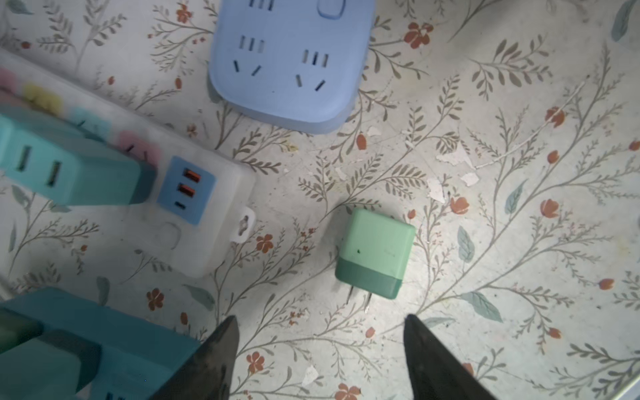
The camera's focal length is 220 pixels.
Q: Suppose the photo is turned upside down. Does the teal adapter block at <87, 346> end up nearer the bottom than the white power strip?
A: No.
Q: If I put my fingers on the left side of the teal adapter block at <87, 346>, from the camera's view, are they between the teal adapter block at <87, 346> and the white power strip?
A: No.
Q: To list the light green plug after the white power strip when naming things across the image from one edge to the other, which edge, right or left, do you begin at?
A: Left.
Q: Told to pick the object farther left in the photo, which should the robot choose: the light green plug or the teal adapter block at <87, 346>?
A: The teal adapter block.
